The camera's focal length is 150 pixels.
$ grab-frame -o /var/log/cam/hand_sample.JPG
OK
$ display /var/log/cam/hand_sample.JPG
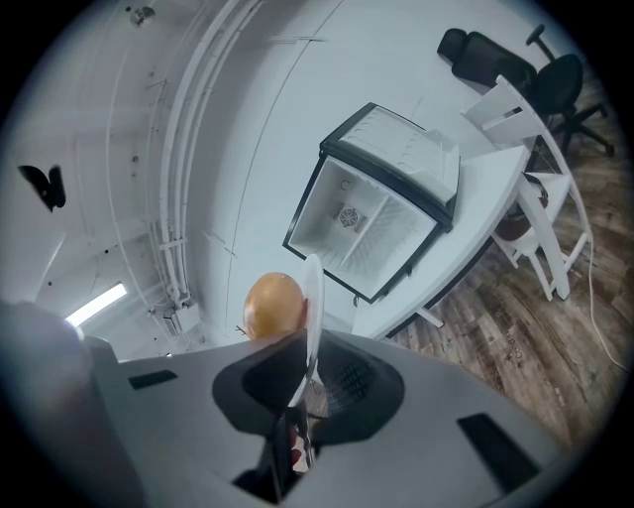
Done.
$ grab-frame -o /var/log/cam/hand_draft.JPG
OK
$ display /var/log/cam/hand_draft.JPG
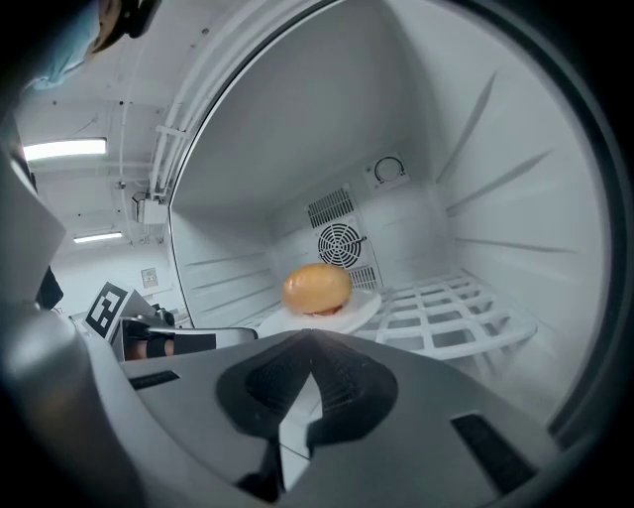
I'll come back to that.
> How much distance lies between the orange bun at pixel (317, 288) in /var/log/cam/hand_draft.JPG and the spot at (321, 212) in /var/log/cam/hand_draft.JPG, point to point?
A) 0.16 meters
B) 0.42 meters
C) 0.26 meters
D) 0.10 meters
A
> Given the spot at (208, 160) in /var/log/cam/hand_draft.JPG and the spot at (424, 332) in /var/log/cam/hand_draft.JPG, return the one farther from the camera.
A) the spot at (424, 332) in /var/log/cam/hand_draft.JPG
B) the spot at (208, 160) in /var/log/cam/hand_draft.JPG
B
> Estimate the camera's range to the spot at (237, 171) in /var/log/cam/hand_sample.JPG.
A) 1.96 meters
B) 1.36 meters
B
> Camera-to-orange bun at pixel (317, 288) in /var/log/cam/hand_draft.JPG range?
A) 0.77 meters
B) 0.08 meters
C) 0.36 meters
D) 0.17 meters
D
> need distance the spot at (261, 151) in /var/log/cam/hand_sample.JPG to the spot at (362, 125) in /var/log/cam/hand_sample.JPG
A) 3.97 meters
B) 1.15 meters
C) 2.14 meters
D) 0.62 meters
B
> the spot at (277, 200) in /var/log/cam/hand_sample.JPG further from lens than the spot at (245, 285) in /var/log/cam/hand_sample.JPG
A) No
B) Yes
A
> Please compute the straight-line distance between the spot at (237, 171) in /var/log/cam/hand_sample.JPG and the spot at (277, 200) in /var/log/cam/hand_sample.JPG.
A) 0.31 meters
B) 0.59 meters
B
